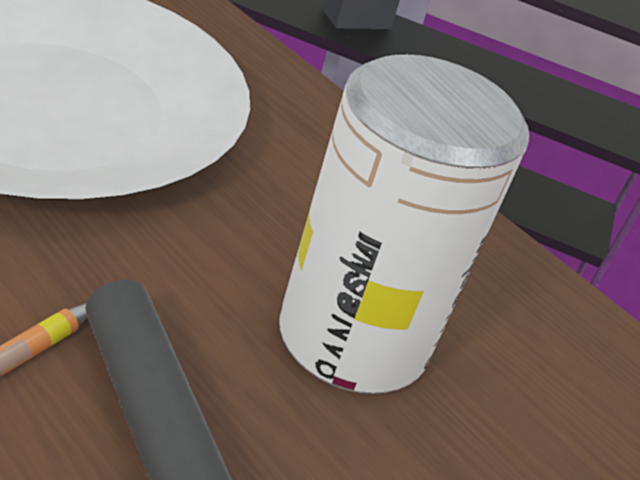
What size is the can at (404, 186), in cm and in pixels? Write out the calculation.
Physical size ≈ 13.2 cm
Opposite edges: (317, 377), (459, 66)
Size in pixels = √((459 - 317)² + (377 - 66)²) = 342 px
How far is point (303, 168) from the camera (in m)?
0.48
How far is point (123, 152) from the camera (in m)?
0.44
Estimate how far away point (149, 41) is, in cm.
51.3
